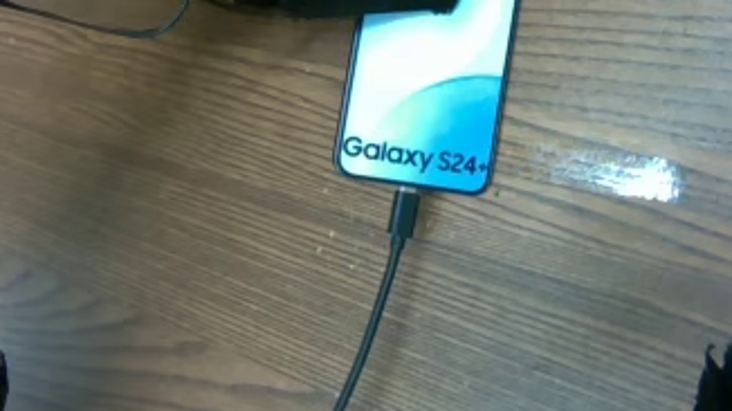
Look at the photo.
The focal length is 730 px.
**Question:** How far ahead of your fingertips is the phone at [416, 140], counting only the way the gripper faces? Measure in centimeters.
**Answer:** Approx. 22.9 centimeters.

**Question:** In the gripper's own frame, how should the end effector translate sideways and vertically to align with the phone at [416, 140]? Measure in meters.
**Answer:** Right 0.021 meters; down 0.087 meters.

